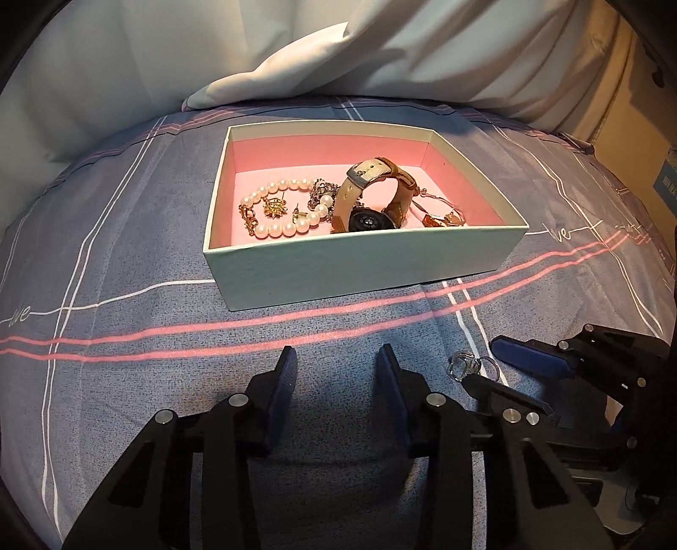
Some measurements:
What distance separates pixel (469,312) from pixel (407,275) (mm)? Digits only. 54
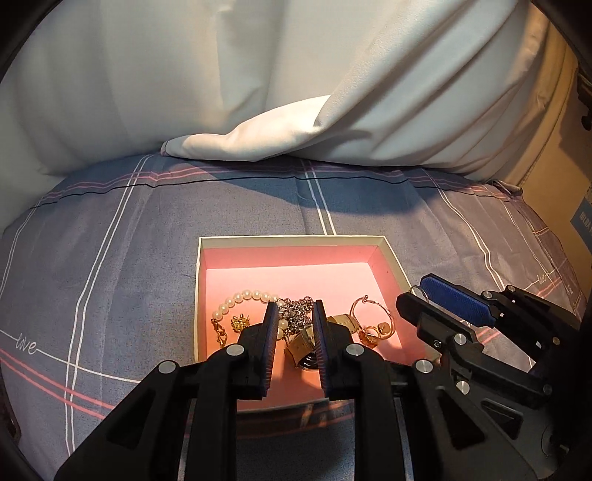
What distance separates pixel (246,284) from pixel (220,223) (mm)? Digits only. 96
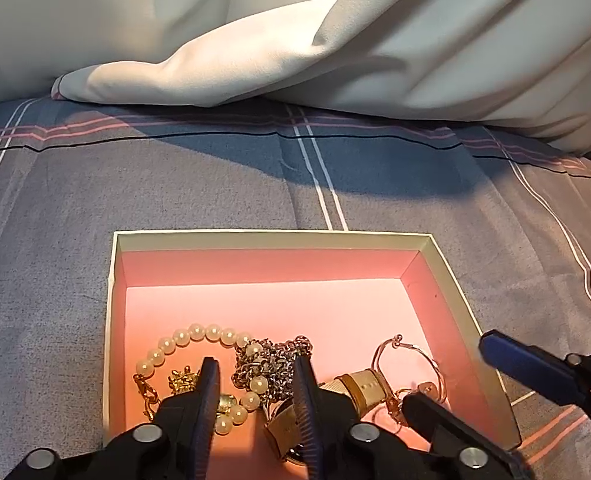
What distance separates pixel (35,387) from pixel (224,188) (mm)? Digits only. 199
